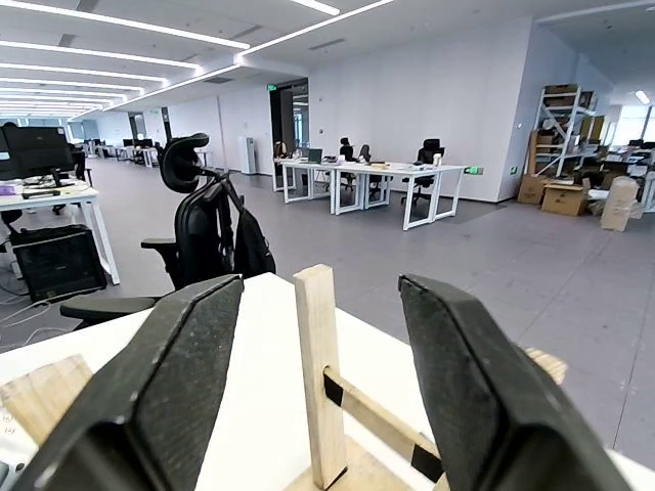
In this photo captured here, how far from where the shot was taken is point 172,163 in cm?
86.3

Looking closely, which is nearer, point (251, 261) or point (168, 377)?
point (168, 377)

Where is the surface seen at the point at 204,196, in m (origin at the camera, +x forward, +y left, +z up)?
(0.875, 0.337, 0.191)

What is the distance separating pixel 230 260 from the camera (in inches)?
39.77

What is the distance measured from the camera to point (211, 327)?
78 millimetres

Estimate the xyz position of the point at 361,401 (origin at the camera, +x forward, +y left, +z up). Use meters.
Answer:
(0.233, -0.028, -0.102)

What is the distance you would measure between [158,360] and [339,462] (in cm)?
30.3

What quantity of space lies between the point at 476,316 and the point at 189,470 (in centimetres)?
6.9

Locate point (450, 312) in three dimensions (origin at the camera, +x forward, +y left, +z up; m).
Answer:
(0.068, -0.028, -0.010)

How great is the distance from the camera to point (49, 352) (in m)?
0.546

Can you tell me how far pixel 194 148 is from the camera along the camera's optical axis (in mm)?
902

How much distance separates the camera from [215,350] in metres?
0.079

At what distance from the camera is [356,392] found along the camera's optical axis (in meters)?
0.240

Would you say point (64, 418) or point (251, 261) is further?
point (251, 261)

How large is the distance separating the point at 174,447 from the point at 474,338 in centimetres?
6.2

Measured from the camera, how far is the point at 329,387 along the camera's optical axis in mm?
258

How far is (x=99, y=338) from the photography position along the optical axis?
0.584 metres

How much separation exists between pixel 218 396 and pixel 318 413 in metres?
0.208

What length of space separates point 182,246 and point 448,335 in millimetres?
894

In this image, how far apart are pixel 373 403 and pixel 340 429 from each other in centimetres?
8.1
